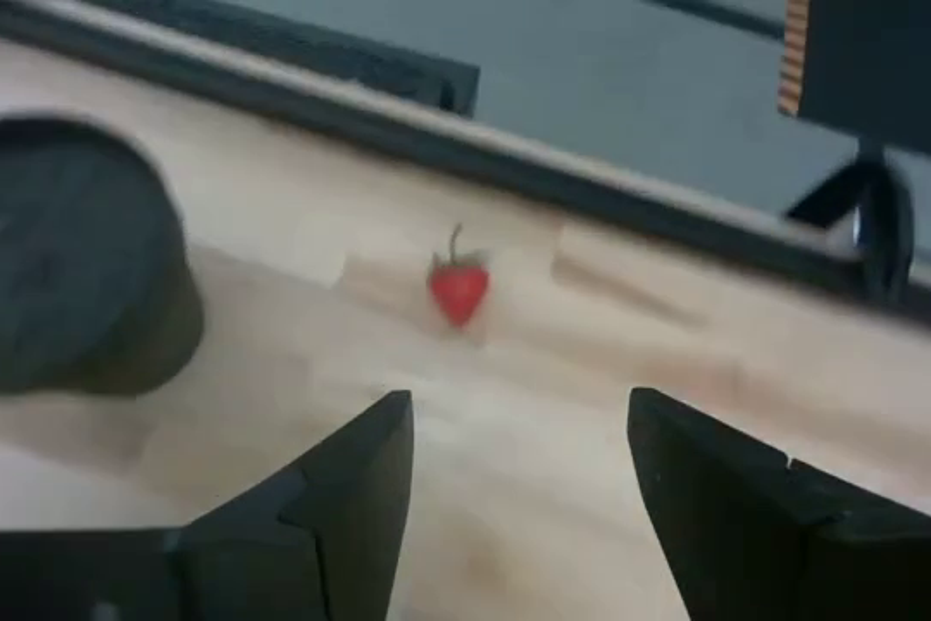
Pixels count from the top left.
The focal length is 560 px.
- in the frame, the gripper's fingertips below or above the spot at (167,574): above
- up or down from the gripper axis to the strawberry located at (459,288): down
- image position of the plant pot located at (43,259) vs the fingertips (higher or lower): higher
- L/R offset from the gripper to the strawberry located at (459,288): 1.6 cm to the left
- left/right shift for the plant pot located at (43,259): 18.1 cm to the left
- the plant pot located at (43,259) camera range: 22.2 cm
